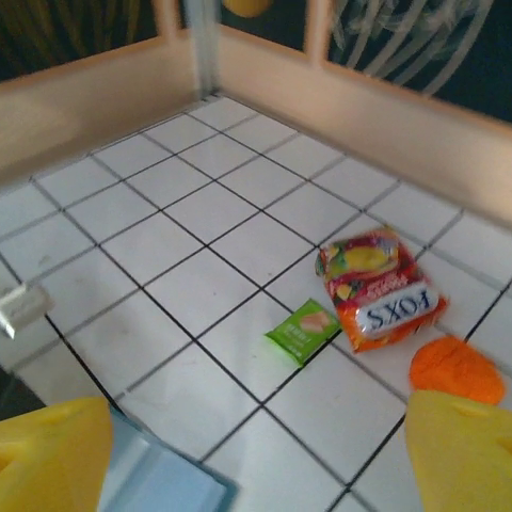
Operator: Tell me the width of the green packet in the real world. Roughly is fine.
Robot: A gripper closing on the green packet needs an opening of about 42 millimeters.
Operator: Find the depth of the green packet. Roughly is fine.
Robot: The range from the camera to the green packet is 431 millimeters.
